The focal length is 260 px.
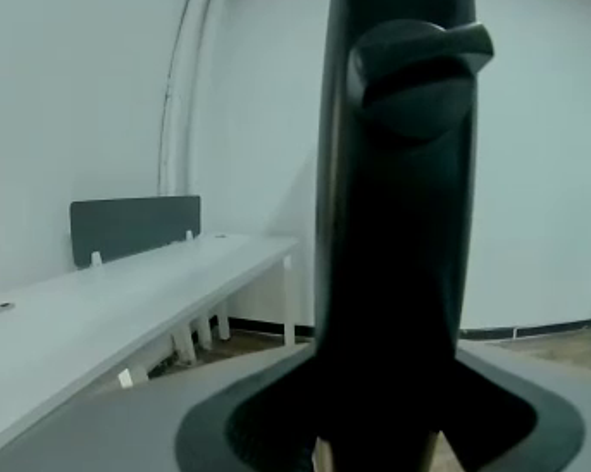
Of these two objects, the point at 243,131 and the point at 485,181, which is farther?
the point at 243,131

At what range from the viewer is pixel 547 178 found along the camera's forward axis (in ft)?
3.709

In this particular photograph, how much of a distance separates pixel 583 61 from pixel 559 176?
3.128ft

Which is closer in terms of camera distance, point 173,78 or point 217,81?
point 173,78

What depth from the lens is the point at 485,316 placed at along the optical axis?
4.660ft

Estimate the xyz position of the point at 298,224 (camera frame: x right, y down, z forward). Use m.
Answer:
(0.019, -0.068, 1.621)

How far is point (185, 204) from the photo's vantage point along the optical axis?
1.471 m

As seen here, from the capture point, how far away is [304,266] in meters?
1.663

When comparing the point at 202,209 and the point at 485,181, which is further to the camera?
the point at 202,209

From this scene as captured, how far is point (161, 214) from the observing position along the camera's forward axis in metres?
1.313

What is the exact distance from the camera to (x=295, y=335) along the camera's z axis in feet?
6.092

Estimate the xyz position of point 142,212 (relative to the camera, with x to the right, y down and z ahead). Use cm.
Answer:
(-71.7, -9.6, 120.4)

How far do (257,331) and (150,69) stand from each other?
1.759 meters

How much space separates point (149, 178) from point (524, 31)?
99.15 inches

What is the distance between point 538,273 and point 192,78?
2.621 metres

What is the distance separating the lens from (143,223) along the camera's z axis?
4.005 feet

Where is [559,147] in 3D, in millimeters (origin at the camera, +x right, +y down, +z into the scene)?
(1671, -573, 1060)

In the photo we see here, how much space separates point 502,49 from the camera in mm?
1069

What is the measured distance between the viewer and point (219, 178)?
1.720 metres

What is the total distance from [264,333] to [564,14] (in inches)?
130.07

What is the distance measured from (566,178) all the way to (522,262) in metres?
0.670
